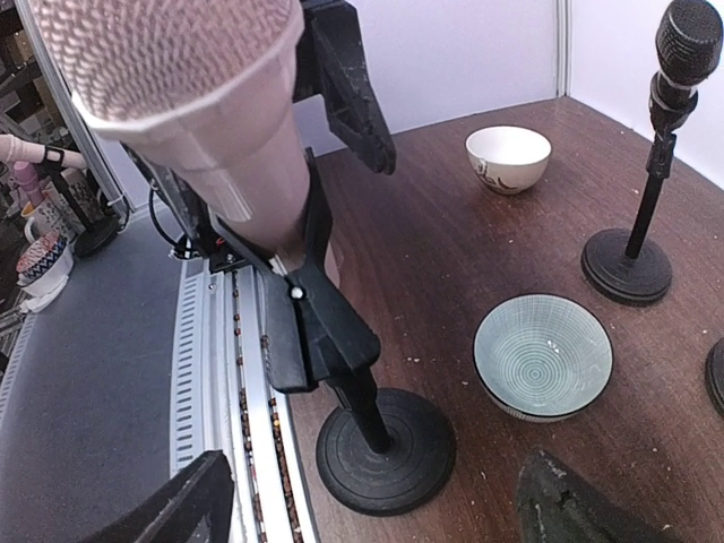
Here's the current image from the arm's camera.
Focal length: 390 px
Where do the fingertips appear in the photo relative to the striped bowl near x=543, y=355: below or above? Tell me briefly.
The fingertips appear below the striped bowl near x=543, y=355 in the photo.
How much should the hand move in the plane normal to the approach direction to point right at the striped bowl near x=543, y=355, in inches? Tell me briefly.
Shift 5.8 inches right and 3.9 inches down.
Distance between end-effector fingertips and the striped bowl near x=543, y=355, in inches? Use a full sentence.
The distance separating the striped bowl from the fingertips is 10.0 inches.
